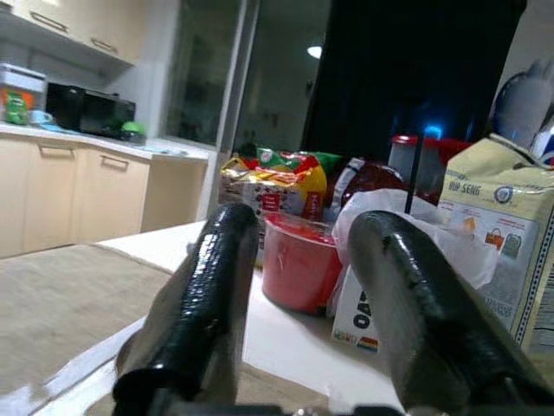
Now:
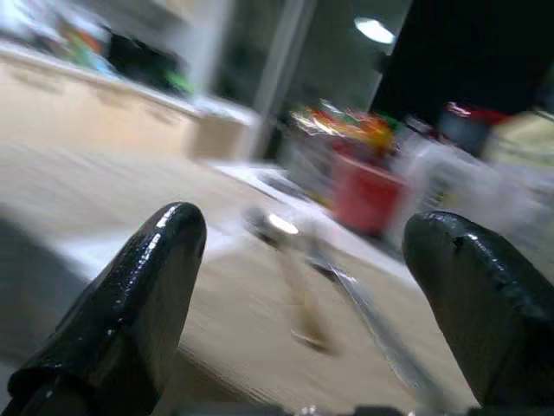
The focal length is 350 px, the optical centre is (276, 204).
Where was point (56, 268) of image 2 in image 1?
out of view
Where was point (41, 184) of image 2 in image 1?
out of view
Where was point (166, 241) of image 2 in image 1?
on the gripper
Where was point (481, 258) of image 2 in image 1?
on the gripper
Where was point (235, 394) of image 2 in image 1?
out of view
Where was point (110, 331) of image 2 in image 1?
on the gripper
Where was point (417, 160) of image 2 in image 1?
hidden
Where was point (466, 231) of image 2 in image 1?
on the gripper
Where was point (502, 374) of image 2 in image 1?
on the gripper
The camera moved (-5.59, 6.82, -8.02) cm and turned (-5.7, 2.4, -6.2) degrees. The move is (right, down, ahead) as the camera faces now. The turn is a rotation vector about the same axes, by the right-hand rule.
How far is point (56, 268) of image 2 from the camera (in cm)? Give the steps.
Match in image 1: out of view, so can't triangulate
Estimated depth ≈ 16.3 cm
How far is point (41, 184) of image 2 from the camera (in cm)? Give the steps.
Match in image 1: out of view, so can't triangulate
Estimated depth ≈ 24.7 cm
